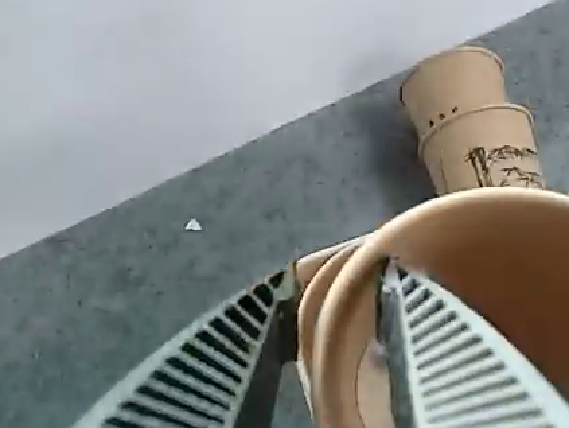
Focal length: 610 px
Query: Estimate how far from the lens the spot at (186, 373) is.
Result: 10.1 centimeters
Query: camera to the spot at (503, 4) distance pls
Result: 45.5 centimeters
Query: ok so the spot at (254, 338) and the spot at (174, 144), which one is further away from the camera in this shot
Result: The spot at (174, 144)
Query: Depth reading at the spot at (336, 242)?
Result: 39.9 centimeters
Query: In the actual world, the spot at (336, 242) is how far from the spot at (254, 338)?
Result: 28.7 centimeters
